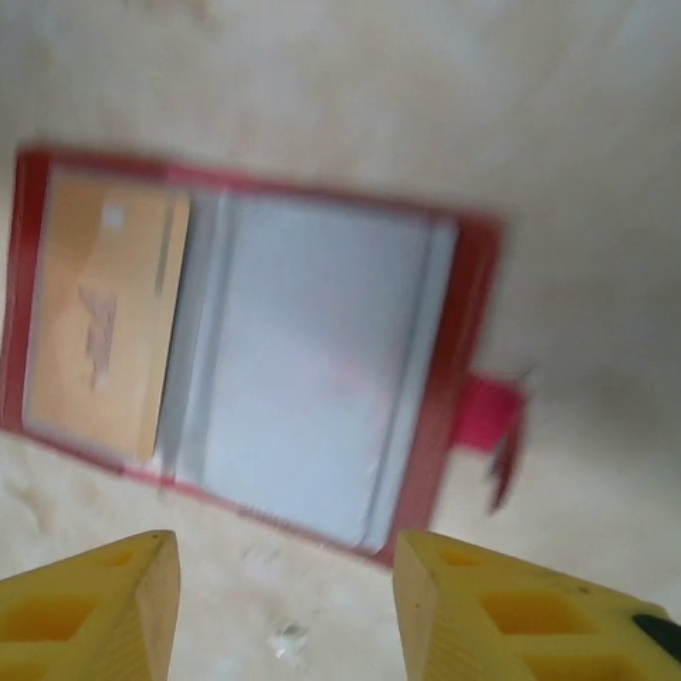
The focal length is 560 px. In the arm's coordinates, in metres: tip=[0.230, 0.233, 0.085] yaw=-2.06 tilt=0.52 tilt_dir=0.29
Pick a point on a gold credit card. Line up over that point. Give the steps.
Gold credit card: at (111, 247)
Spot straight below the gripper: (381, 445)
Offset right in the image ~ -0.086 m
Offset up in the image ~ 0.060 m
Image right, in the arm's axes = (cos(yaw), sin(yaw)) = (cos(-2.06), sin(-2.06)) = (-0.470, -0.883)
Image up, in the arm's axes = (-sin(yaw), cos(yaw)) = (0.883, -0.470)
Move = offset right * image right + offset up * image up = -0.086 * (-0.470, -0.883) + 0.060 * (0.883, -0.470) = (0.093, 0.048) m
Goal = tip + move = (0.230, 0.233) + (0.093, 0.048) = (0.323, 0.281) m
Distance to move = sqrt(0.093**2 + 0.048**2) = 0.105 m
Already lined up (within 0.02 m)? 0.105 >= 0.02, so no
